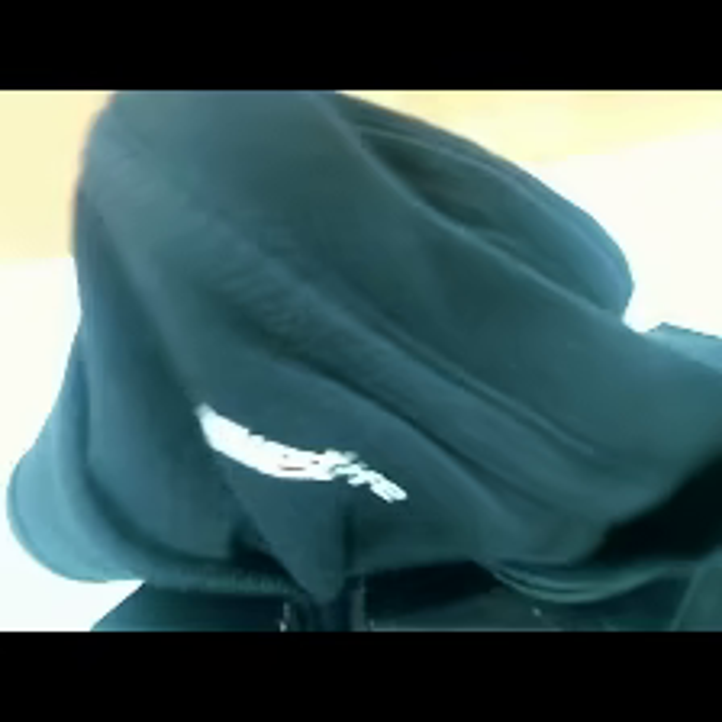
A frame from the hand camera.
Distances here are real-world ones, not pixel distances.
How much is the distance from pixel (672, 120) to pixel (655, 120)?
2.3cm.

Depth reading at pixel (630, 162)?
97.4cm.

Report the depth value at pixel (597, 175).
95.1cm.

I want to know how far pixel (672, 120) is from the camera.
98.7cm.

What's the camera depth reading for pixel (655, 120)?
98.3cm.

